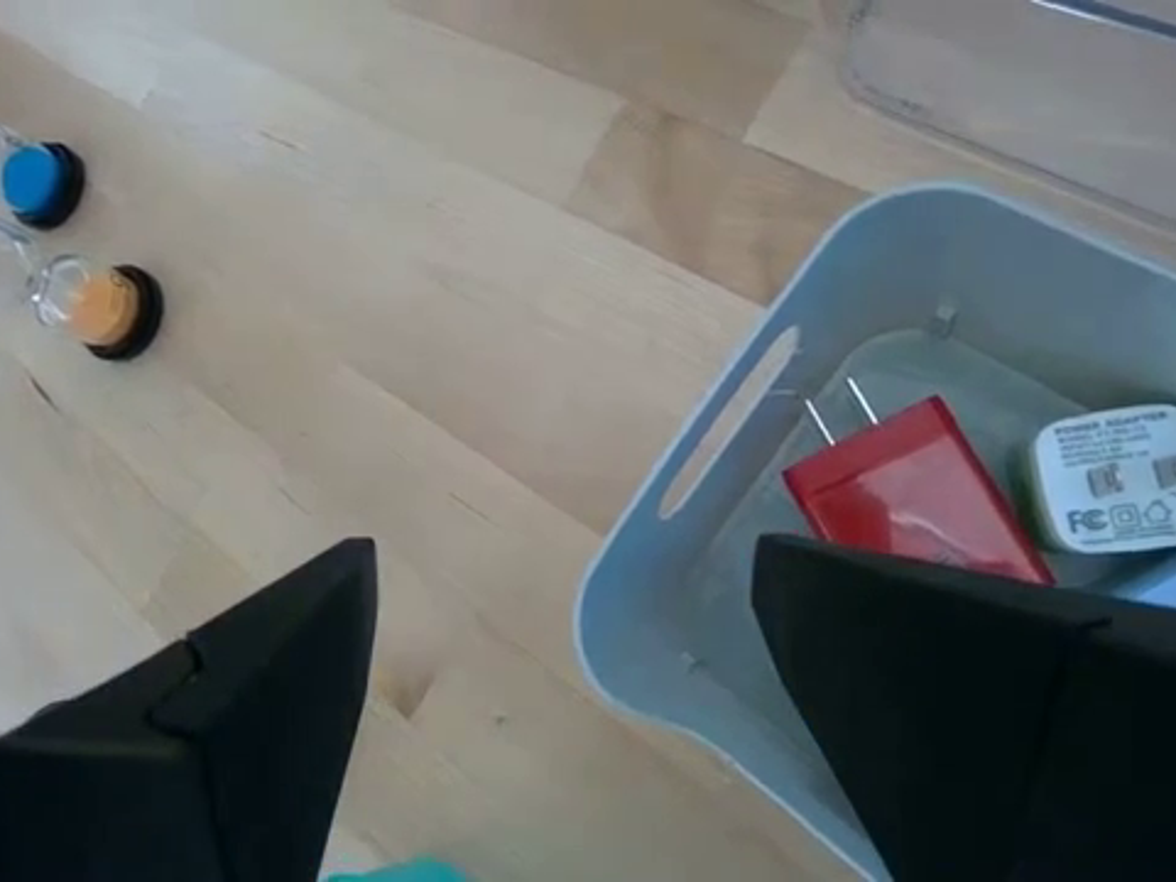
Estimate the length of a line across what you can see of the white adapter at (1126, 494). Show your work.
Real size ≈ 3.2 cm
Edge pixels: (1114, 409), (1134, 549)
Size in pixels = √((1134 − 1114)² + (549 − 409)²) = 141 px
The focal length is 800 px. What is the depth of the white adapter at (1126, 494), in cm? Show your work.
Depth = focal length × real size / size in pixels = 800 × 3.2 / 141 = 18.2 cm
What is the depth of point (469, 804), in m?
0.272
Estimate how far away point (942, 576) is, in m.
0.082
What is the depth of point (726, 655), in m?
0.245
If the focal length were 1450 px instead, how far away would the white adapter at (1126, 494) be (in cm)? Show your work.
Depth = focal length × real size / size in pixels = 1450 × 3.2 / 141 = 32.9 cm
